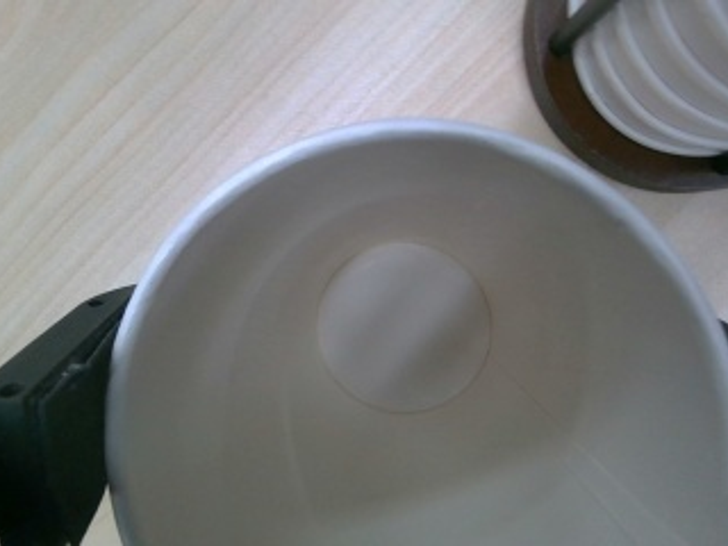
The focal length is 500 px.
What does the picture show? A close view down into a white paper cup between dark gripper fingers, with a stack of white ridged items in a dark holder on a light wood-grain surface.
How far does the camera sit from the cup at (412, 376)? roughly 0.140 metres
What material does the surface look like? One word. Wood
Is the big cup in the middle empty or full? It looks empty.
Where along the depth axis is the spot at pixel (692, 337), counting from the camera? roughly 0.062 metres
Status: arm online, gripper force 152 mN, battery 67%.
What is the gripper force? The gripper force is 152 mN.
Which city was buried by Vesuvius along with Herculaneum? Pompeii was buried along with Herculaneum when Vesuvius erupted in AD 79.
